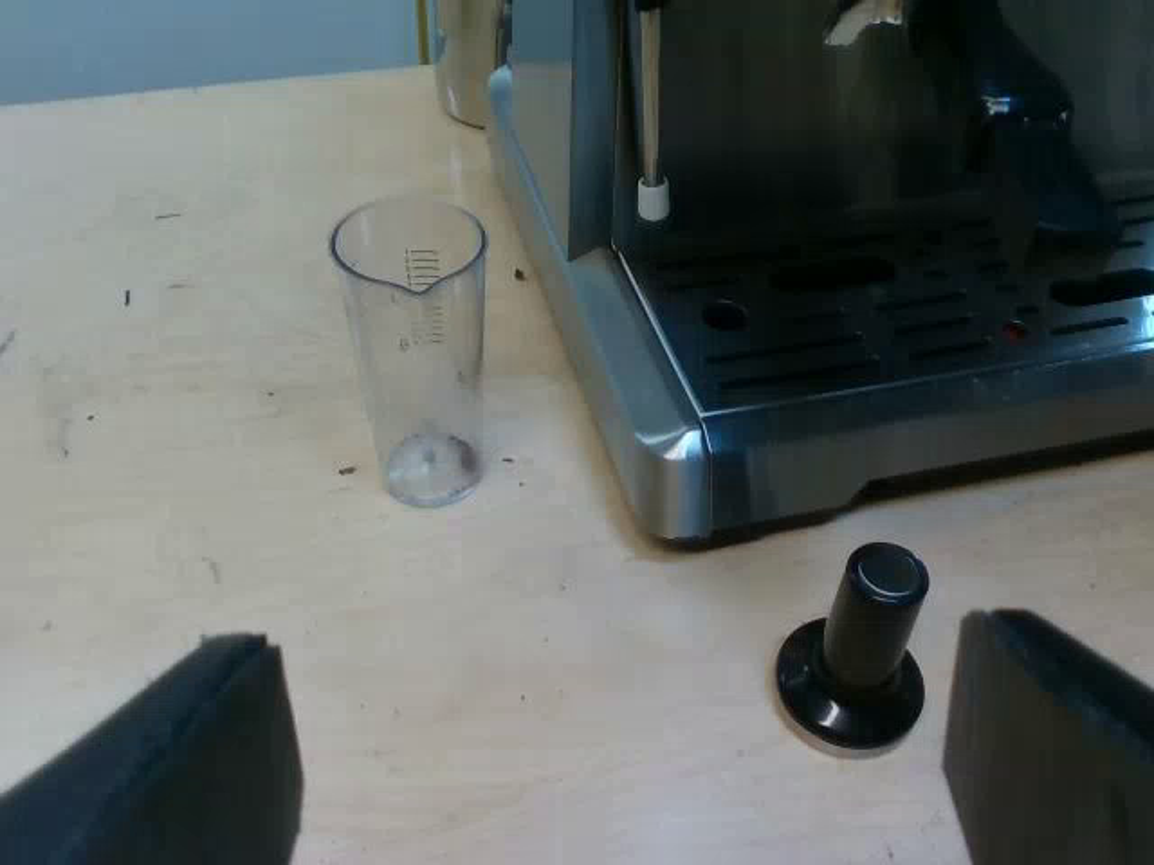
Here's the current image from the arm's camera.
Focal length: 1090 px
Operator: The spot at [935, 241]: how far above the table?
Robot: approx. 54 millimeters
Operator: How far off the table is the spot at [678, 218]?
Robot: approx. 67 millimeters
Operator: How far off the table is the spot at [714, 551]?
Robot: approx. 0 millimeters
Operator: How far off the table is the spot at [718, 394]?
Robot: approx. 55 millimeters
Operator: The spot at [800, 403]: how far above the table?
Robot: approx. 54 millimeters
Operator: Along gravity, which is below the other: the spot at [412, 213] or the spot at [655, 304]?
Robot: the spot at [655, 304]
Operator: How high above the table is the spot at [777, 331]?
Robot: approx. 56 millimeters
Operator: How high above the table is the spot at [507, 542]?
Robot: approx. 0 millimeters
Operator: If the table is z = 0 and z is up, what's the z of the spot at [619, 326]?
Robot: approx. 52 millimeters
